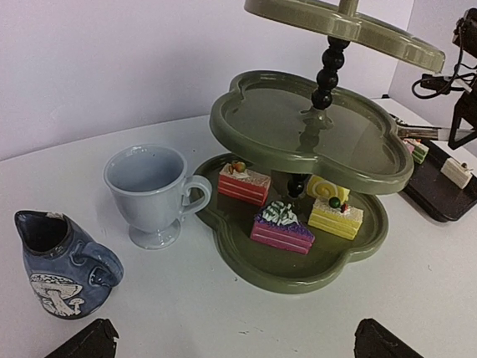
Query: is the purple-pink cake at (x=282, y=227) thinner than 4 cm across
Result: No.
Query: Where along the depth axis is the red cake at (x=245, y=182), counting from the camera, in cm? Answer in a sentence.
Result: Looking through the camera, the red cake at (x=245, y=182) is about 36.3 cm away.
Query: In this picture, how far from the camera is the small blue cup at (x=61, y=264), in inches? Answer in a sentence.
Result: The estimated depth of the small blue cup at (x=61, y=264) from the camera is 8.2 in.
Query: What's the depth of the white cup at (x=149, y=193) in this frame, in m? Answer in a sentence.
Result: The white cup at (x=149, y=193) appears at a camera distance of 0.251 m.
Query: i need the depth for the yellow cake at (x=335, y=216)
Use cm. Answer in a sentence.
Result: From where the picture was taken, the yellow cake at (x=335, y=216) is about 33.7 cm away.
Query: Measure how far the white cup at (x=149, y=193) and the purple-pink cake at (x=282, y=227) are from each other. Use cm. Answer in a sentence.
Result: Measured point to point, the white cup at (x=149, y=193) and the purple-pink cake at (x=282, y=227) are 15.4 cm apart.
